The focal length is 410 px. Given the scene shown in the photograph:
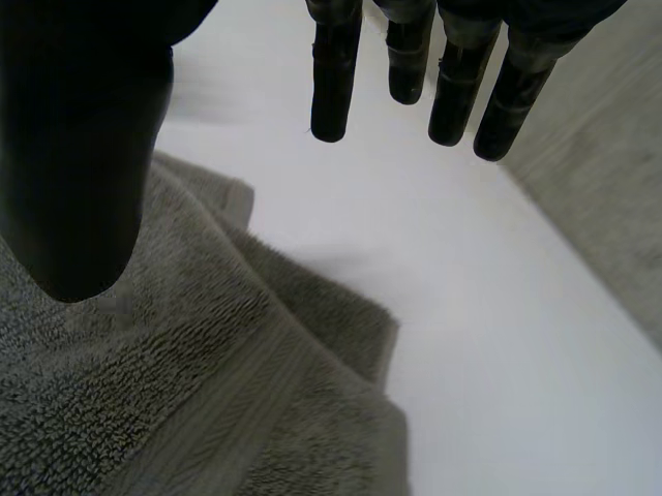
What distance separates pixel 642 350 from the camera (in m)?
0.53

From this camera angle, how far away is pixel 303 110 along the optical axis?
506mm

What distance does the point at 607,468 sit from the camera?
0.38m

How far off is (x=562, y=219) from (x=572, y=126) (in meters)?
0.14

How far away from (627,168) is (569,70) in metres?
0.17

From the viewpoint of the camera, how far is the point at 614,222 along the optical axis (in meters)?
0.57

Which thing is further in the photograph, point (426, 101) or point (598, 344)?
point (426, 101)

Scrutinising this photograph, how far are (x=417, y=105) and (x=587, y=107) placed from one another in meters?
0.24

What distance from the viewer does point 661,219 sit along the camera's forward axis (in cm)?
53.4

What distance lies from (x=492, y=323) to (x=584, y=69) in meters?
0.41

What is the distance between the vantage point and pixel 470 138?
2.197 feet

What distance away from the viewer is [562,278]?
0.55 m

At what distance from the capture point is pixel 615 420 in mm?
429

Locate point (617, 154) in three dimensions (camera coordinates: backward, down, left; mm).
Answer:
(-561, -125, -402)

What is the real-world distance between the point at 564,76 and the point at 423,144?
0.767ft

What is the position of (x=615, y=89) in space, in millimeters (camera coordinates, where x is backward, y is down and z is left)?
(-553, -213, -395)

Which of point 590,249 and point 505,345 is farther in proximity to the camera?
point 590,249

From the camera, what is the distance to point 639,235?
553 millimetres

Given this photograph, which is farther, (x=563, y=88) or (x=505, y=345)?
(x=563, y=88)

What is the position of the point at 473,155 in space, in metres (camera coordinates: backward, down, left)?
(-0.643, -0.141, -0.231)

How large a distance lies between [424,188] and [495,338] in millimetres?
201
